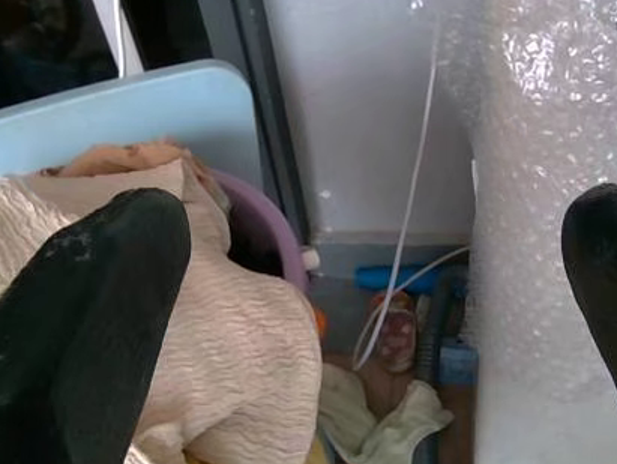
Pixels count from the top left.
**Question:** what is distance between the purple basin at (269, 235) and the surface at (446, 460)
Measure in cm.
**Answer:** approx 60.5 cm

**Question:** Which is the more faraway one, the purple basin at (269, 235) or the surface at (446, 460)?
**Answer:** I think the surface at (446, 460).

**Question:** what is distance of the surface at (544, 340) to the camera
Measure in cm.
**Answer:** Roughly 39.6 cm.

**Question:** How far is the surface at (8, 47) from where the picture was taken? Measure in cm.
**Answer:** Depth: 109.7 cm.

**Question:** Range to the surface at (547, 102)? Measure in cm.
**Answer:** Depth: 30.3 cm.

